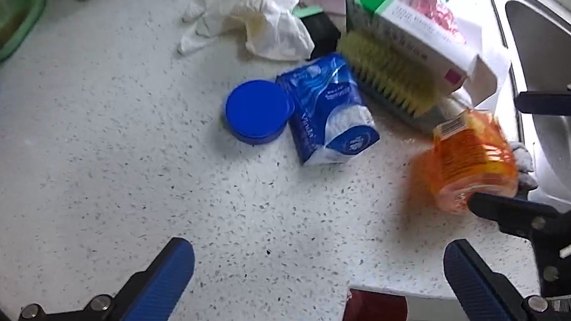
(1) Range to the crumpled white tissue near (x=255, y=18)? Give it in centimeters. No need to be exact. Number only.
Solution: 18
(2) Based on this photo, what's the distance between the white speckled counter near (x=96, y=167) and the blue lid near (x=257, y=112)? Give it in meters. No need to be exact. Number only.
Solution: 0.13
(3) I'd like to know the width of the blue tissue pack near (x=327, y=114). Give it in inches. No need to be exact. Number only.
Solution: 2
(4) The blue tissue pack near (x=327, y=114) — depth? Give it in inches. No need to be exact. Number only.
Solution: 7
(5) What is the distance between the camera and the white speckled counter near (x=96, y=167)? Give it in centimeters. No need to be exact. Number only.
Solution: 16
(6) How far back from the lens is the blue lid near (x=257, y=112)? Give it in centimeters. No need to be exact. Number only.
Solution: 19
